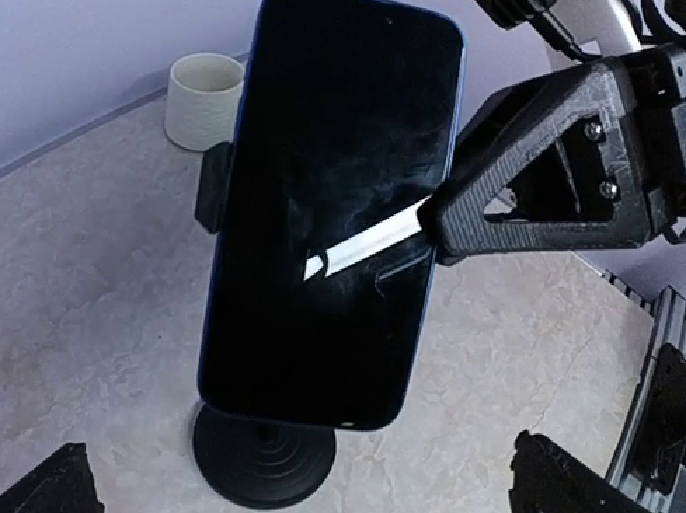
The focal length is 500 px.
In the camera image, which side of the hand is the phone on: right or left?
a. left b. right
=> b.
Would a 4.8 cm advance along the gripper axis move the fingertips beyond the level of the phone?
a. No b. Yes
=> a.
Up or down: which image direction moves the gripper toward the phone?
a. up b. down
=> a.
